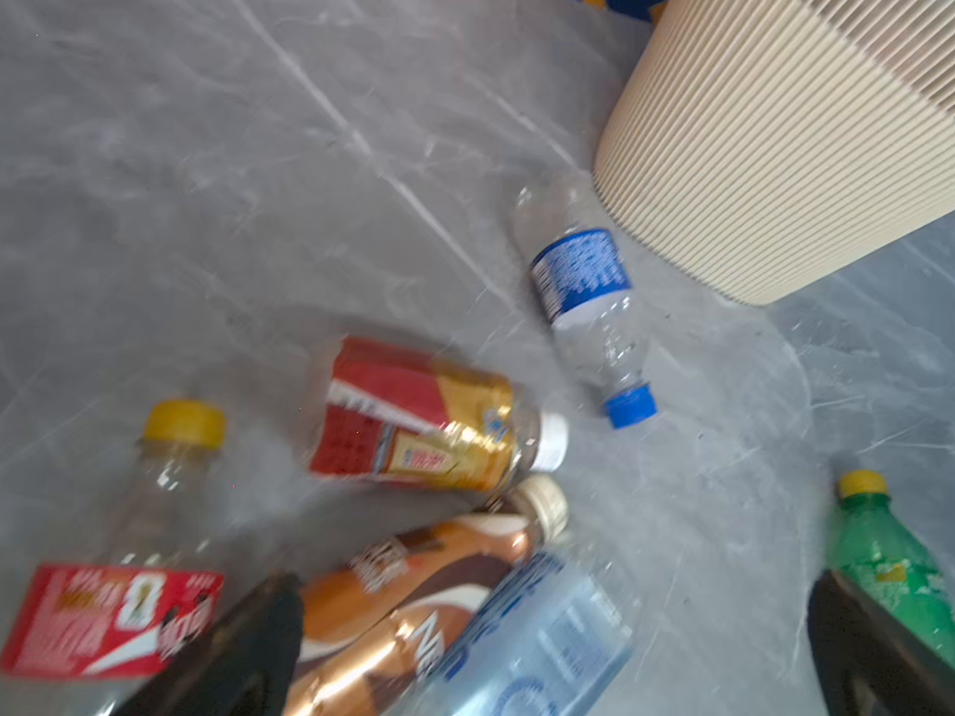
Q1. Mirror this picture across its horizontal midline: is the yellow cap @ column 186, row 420 now right or left of centre?
A1. left

Q2. If a bug swapped left and right in a detector, which object would it wrongly call the right one, the green bottle @ column 882, row 557 or the yellow cap @ column 186, row 420?
A2. the yellow cap

Q3. In standard image pixel coordinates, would the check x(the green bottle @ column 882, row 557) < x(the wahaha bottle @ column 390, row 610) pass?
A3. no

Q4. With a gradient filter shading the upper part of the frame, which of the green bottle @ column 882, row 557 or the yellow cap @ column 186, row 420 receives heavier shading?
A4. the yellow cap

Q5. First claim: the green bottle @ column 882, row 557 is not nearer the camera than the wahaha bottle @ column 390, row 610. Second claim: the wahaha bottle @ column 390, row 610 is not nearer the camera than the green bottle @ column 882, row 557. Which is accurate, the second claim or the first claim?
A5. the first claim

